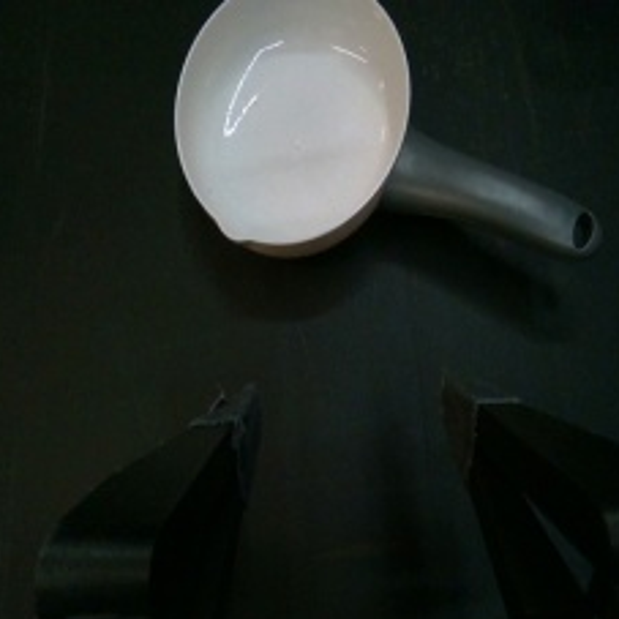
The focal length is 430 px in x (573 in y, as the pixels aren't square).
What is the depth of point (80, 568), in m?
0.070
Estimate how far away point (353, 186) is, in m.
0.197
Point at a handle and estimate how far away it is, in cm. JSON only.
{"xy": [429, 178], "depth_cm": 18.2}
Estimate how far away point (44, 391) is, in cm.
20.3
